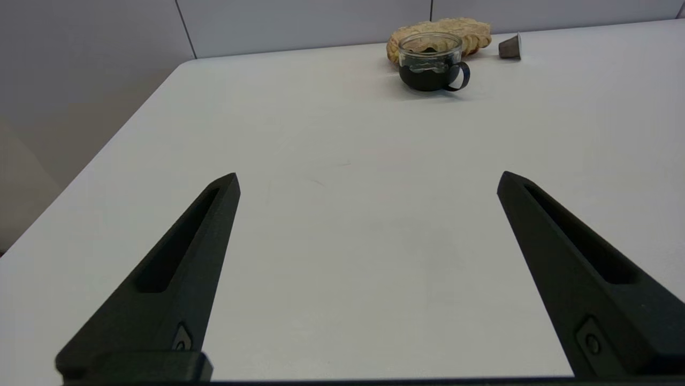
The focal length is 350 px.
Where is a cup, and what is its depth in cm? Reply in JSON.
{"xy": [431, 63], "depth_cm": 40.1}
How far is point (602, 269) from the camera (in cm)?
8.1
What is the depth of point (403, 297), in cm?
22.0
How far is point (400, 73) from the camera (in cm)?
43.6
